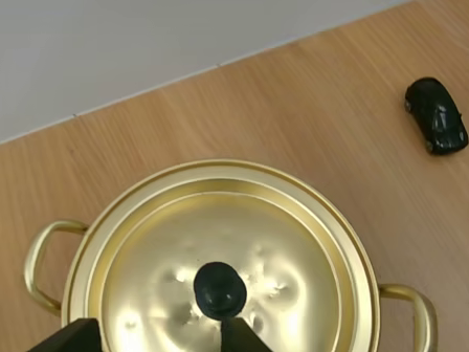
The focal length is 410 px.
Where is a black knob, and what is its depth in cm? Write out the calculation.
Pixel: (221, 292)
Edges: (197, 301), (241, 279)
Span in the image = √((241 - 197)² + (301 - 279)²) = 49 px
Actual span ≈ 2.4 cm
Depth = focal length × actual span / span in the image = 410 × 2.4 / 49 = 20.1 cm
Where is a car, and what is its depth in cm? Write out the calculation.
Pixel: (430, 104)
Edges: (417, 80), (454, 151)
Span in the image = √((454 - 417)² + (151 - 80)²) = 80 px
Actual span ≈ 6.5 cm
Depth = focal length × actual span / span in the image = 410 × 6.5 / 80 = 33.3 cm
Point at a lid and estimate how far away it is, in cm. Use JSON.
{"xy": [211, 242], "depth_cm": 23.3}
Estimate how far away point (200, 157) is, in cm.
33.9
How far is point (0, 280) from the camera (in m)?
0.312
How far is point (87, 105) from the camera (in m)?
0.358
